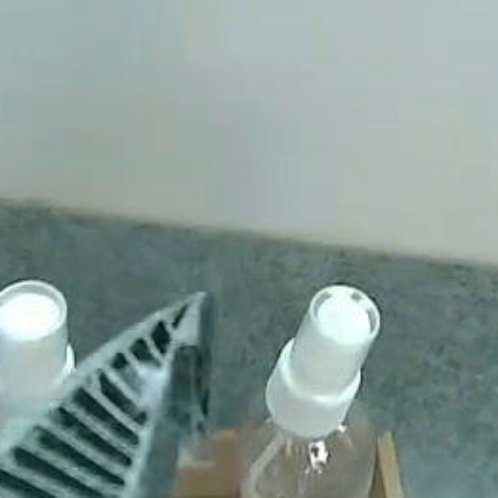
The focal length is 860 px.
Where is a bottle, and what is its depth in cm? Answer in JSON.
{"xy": [308, 445], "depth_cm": 24.2}
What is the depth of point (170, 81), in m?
0.37
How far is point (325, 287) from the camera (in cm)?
39.4
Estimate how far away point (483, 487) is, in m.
0.33
